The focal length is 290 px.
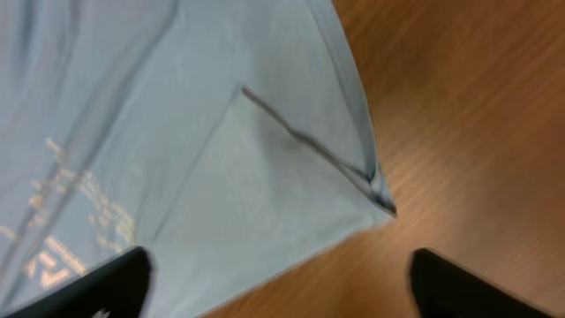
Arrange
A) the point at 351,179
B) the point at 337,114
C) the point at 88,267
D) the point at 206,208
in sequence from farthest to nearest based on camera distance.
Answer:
the point at 88,267
the point at 206,208
the point at 351,179
the point at 337,114

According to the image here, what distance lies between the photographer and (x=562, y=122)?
0.215 m

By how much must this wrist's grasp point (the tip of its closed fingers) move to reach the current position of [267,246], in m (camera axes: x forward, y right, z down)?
(0.181, -0.012, 0.051)

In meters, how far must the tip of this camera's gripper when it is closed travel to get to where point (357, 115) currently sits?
0.158

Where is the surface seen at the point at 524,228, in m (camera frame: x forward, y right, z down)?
(0.251, 0.217, 0.062)

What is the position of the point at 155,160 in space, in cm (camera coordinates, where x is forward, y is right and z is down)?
(24.9, -10.8, 0.2)

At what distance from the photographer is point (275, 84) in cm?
21.8

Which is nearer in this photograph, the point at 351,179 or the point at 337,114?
the point at 337,114

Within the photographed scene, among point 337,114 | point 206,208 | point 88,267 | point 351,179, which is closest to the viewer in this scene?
point 337,114

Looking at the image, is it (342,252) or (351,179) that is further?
(342,252)

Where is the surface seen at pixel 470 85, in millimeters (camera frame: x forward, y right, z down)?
(210, 141, -54)

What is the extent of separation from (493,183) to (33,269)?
465mm

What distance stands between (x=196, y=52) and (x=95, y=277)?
0.180 metres

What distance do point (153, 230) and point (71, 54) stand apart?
6.57 inches

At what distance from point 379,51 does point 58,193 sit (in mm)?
308

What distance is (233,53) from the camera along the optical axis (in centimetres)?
21.2

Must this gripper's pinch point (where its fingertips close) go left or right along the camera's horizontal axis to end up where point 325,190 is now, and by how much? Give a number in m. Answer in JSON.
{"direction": "right", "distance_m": 0.040}

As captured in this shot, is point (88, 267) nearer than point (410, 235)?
No

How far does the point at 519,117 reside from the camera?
0.216m

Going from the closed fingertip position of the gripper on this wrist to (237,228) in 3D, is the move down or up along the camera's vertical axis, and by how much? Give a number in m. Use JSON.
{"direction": "down", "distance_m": 0.032}

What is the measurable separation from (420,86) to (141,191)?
25.2 cm

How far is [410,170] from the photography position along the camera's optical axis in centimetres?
23.8

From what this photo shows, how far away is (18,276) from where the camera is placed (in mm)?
314

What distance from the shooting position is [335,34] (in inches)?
7.97

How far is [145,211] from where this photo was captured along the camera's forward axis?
27.0 centimetres

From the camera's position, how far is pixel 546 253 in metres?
0.259

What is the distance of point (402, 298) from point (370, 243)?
78mm
